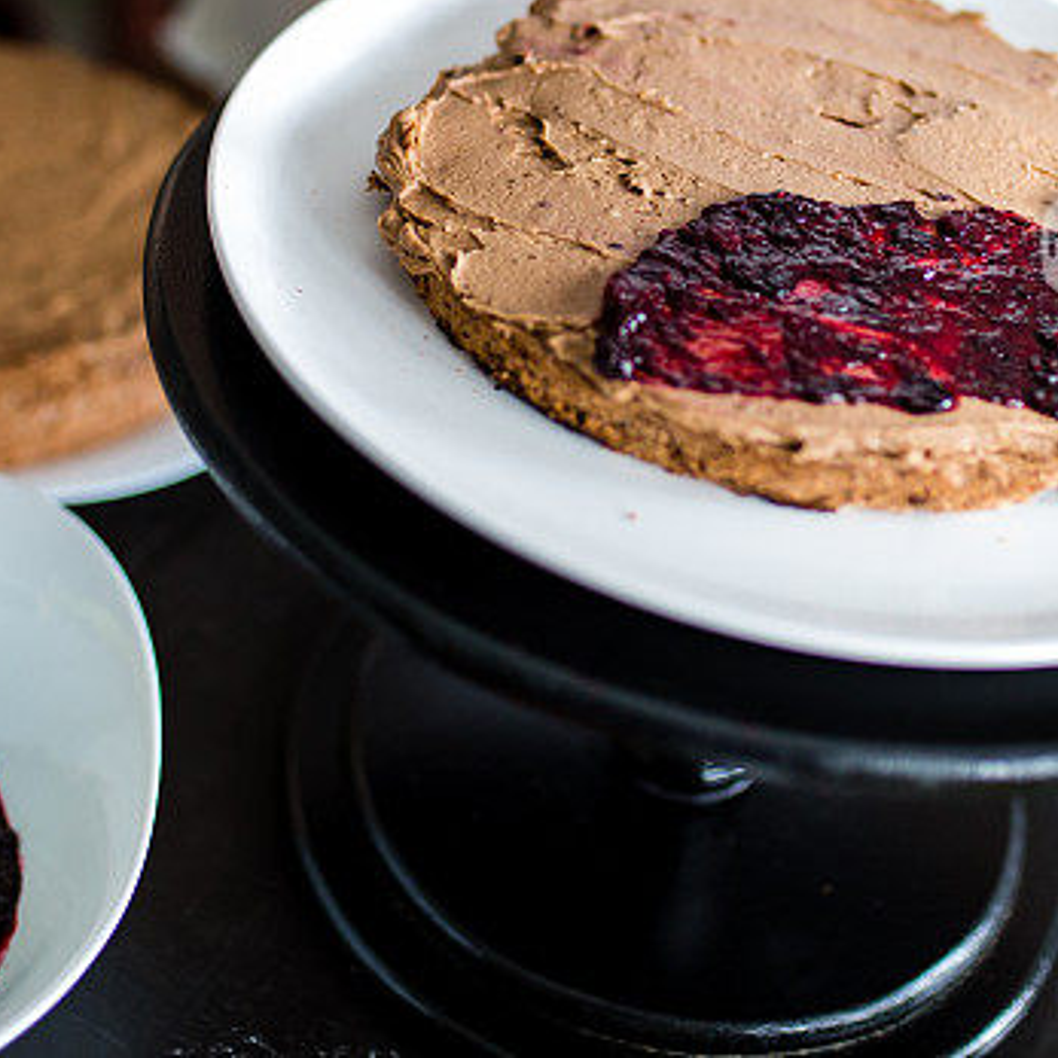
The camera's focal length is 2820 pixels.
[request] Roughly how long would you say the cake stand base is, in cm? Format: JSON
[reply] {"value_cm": 20.0}
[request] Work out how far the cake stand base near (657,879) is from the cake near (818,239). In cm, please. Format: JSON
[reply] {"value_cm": 17.4}
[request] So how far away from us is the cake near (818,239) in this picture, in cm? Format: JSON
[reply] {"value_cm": 69.3}
